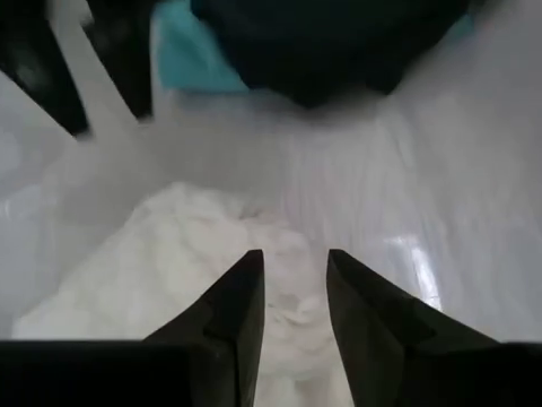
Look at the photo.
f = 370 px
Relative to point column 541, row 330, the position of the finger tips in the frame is higher.
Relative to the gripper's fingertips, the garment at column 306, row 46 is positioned 2.2 centimetres right, 7.0 centimetres up and 19.5 centimetres forward.
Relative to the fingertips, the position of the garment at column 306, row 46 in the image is higher.
